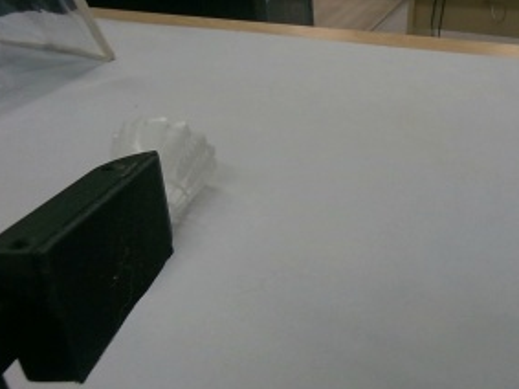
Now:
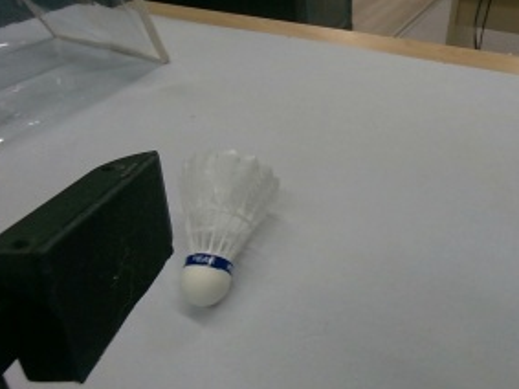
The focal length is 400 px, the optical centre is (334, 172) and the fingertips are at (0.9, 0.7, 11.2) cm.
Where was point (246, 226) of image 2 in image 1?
[181, 194]
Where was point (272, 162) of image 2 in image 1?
[207, 132]
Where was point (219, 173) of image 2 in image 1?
[147, 139]
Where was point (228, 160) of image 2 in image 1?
[157, 126]
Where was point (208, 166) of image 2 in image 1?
[136, 134]
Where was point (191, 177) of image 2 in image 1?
[120, 146]
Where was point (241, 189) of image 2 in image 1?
[172, 155]
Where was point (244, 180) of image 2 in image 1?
[175, 146]
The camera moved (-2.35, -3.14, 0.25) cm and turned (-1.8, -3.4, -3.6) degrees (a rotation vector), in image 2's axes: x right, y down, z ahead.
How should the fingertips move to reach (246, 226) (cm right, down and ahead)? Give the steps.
Match in image 1: (181, 194)
Lens distortion: small
Corrected for the turn = (181, 194) rotated by (1.8, 3.4, 3.6) degrees = (207, 172)
Disparity in y = 172 - 226 = -54 px
Pixels from centre = 172 - 172 = 0 px
Depth = (focal length * move down - pixels from centre * move ahead) / disparity = (400 * (-3.14) - 0 * 0.25) / (-54) = (-1256 - 0) / (-54) = -1256 / (-54) = 23.3 cm
Right of the camera = (x - centre x) * depth / focal length = (246 - 334) * 23.3 / 400 = -5.1 cm
Down from the camera = (y - centre y) * depth / focal length = (226 - 172) * 23.3 / 400 = 3.1 cm
From the fingertips = (right, down, depth) - fingertips = (-5.1, 3.1, 23.3) - (0.9, 0.7, 11.2) = (-6.0, 2.4, 12.1) cm
Would the fingertips close on that exact spot? no
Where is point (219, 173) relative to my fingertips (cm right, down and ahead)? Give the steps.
Match in image 1: (147, 139)
Lens distortion: small
Corrected for the turn = (147, 139) rotated by (1.8, 3.4, 3.6) degrees = (177, 117)
Disparity in y = 117 - 173 = -56 px
Pixels from centre = 117 - 172 = -55 px
Depth = (focal length * move down - pixels from centre * move ahead) / disparity = (400 * (-3.14) - (-55) * 0.25) / (-56) = (-1256 - (-13.75)) / (-56) = -1242.25 / (-56) = 22.2 cm
Right of the camera = (x - centre x) * depth / focal length = (219 - 334) * 22.2 / 400 = -6.4 cm
Down from the camera = (y - centre y) * depth / focal length = (173 - 172) * 22.2 / 400 = 0.1 cm
From the fingertips = (right, down, depth) - fingertips = (-6.4, 0.1, 22.2) - (0.9, 0.7, 11.2) = (-7.3, -0.6, 11.0) cm
Would the fingertips close on that exact spot? no
